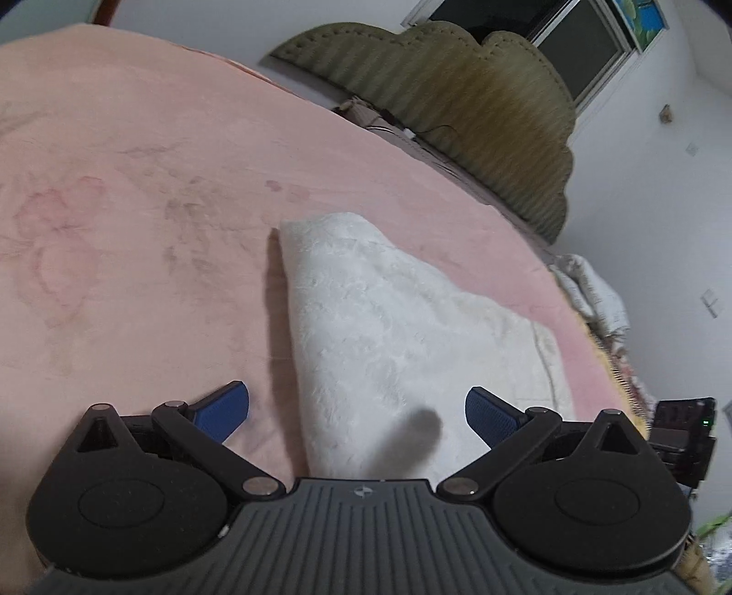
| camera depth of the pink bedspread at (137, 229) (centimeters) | 15.2 |
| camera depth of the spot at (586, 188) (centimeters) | 185.7 |
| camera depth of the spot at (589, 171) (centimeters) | 175.1 |
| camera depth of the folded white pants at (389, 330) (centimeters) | 17.9 |
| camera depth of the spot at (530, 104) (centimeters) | 135.8 |
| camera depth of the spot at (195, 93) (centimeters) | 30.9 |
